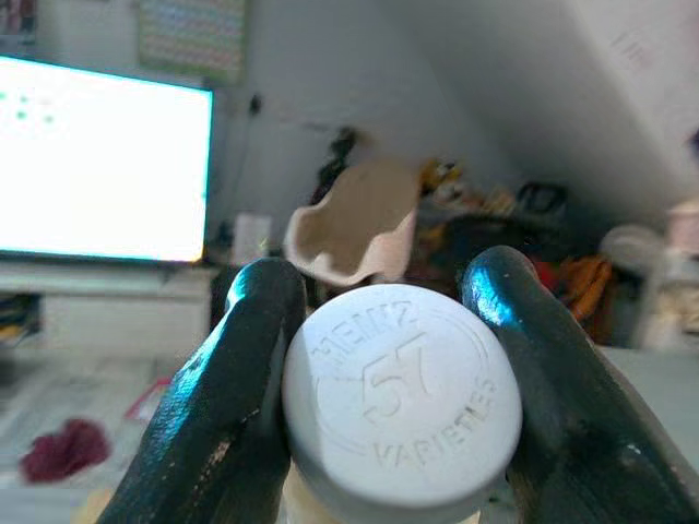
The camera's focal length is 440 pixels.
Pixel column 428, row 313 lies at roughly 7.6 centimeters from the camera.
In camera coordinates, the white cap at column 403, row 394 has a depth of 6.6 centimeters.
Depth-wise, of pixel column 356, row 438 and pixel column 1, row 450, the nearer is pixel column 356, row 438.
